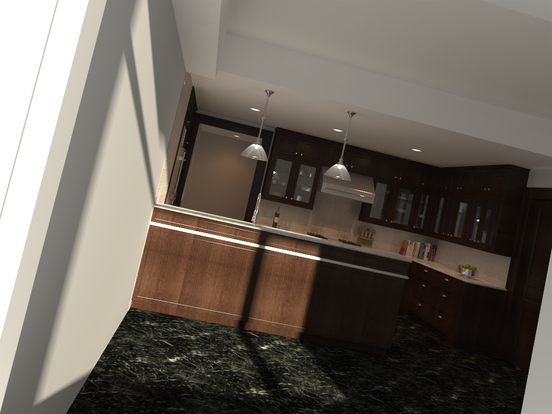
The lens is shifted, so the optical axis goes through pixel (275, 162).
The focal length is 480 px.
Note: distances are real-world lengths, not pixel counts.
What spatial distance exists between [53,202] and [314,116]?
5265 millimetres

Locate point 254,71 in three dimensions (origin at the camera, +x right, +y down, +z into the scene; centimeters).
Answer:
(-23, -95, 501)

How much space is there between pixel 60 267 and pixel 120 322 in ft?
9.15

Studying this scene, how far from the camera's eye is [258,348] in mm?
4536

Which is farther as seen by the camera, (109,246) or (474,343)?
(474,343)

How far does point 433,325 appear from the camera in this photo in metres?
6.99

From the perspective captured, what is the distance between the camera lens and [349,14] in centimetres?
381

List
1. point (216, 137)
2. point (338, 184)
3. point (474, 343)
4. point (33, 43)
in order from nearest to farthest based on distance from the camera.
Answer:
point (33, 43) → point (474, 343) → point (338, 184) → point (216, 137)

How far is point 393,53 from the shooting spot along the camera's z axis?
447 centimetres

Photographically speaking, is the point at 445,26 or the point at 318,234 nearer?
the point at 445,26

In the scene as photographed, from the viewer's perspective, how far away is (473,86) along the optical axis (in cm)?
490

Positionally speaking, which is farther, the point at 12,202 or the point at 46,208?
the point at 46,208

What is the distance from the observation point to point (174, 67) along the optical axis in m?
3.86

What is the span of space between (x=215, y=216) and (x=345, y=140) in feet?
5.63

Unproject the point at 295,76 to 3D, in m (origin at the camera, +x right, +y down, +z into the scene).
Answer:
(0.21, -0.91, 5.08)

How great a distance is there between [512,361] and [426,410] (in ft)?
9.71

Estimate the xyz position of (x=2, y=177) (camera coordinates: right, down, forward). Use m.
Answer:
(-0.60, 0.03, 1.04)

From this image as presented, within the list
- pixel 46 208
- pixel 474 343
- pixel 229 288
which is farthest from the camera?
pixel 474 343

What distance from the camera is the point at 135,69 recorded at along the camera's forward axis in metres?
2.34

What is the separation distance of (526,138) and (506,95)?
0.81 m

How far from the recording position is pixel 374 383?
431 cm

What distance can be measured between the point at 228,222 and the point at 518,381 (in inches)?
150

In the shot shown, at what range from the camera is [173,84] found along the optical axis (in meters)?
4.05
